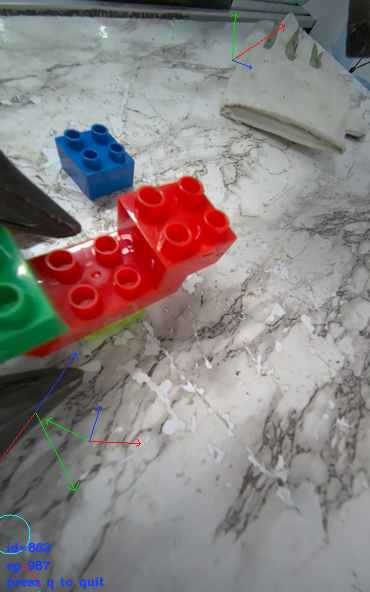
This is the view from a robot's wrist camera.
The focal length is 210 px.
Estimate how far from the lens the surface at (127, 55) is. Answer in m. About 0.198 meters.
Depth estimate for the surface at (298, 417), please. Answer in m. About 0.123 meters.
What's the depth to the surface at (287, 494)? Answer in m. About 0.108 meters.
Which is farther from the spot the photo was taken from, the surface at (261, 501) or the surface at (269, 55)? The surface at (269, 55).
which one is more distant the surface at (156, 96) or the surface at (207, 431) The surface at (156, 96).
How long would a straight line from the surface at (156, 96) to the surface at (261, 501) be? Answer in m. About 0.304 meters.
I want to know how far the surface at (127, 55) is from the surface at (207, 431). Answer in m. About 0.322 meters.
